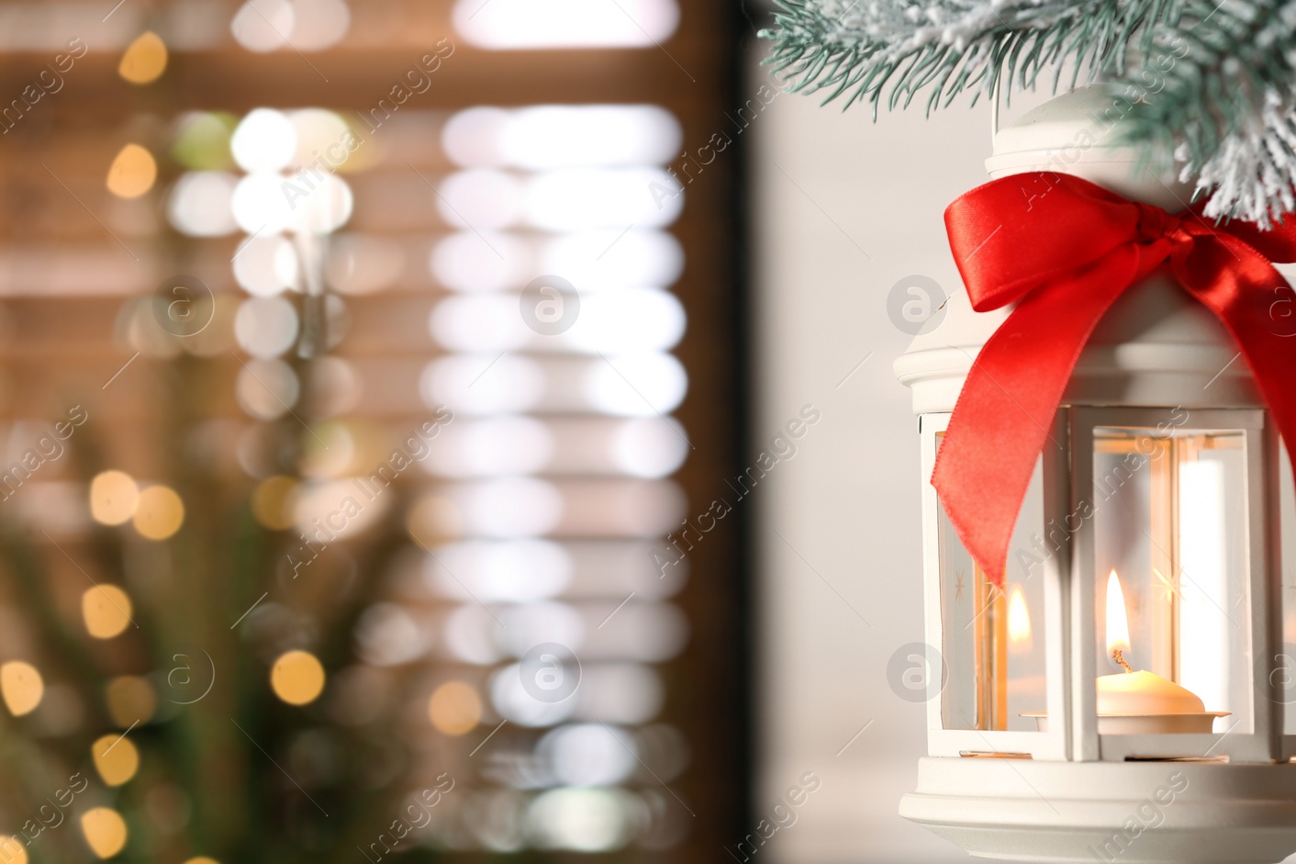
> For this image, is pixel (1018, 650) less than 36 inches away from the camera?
yes
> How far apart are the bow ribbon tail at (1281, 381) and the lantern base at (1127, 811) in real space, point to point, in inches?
approx. 5.1 inches
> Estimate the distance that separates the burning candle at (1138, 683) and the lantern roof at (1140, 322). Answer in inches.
approx. 4.3 inches
